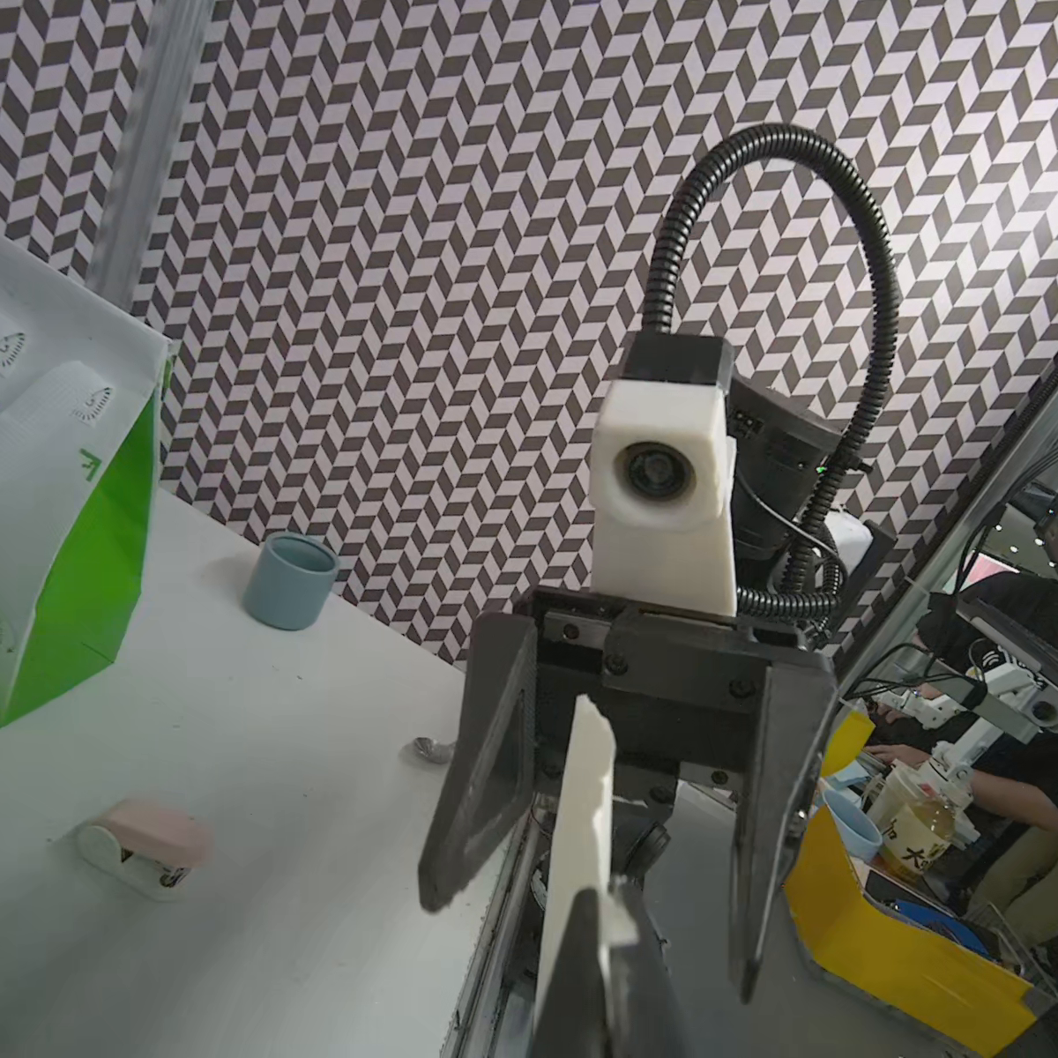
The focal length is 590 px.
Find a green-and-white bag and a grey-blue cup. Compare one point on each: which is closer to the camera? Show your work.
Green-and-white bag: pixel (34, 372), depth ≈ 35.1 cm
Grey-blue cup: pixel (293, 575), depth ≈ 58.9 cm
Compare the depths: 35.1 < 58.9
Closer to the camera: green-and-white bag
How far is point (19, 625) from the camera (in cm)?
36.3
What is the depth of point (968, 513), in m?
0.670
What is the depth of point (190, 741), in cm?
44.9
